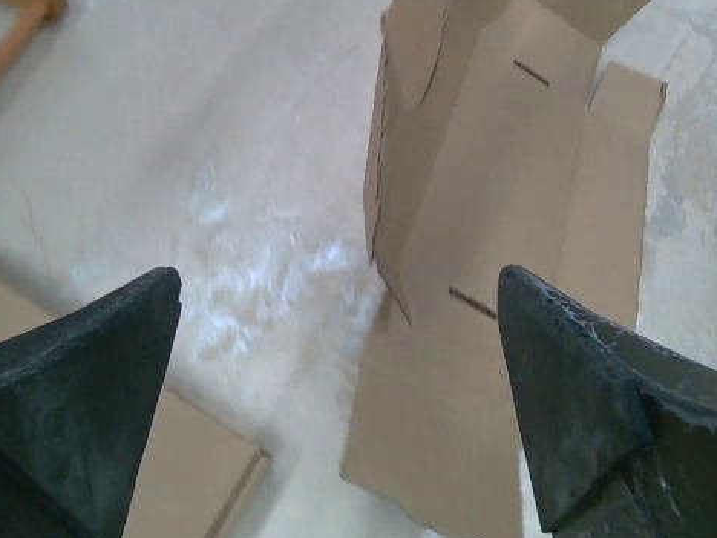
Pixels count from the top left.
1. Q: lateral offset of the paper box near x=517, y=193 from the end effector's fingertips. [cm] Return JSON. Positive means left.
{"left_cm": -9.5}
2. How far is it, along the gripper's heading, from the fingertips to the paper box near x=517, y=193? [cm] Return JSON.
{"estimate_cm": 14.9}
